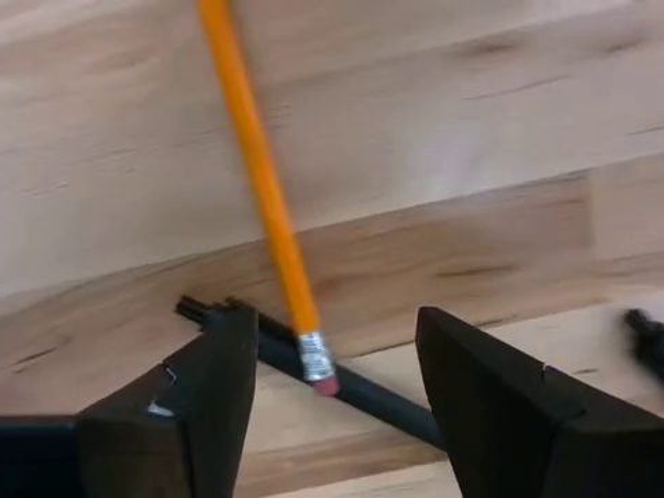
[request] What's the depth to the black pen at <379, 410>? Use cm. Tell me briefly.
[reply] In this image, the depth of the black pen at <379, 410> is roughly 14.4 centimeters.
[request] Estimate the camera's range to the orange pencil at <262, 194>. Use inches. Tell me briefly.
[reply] The orange pencil at <262, 194> appears at a camera distance of 5.1 inches.
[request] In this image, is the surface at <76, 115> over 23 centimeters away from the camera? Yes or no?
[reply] No.
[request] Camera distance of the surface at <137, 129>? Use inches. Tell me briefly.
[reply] The distance between the lens and the surface at <137, 129> is 5.0 inches.
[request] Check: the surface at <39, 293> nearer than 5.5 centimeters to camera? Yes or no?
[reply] No.
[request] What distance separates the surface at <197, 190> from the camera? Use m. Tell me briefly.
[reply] The surface at <197, 190> sits 0.131 meters from the camera.
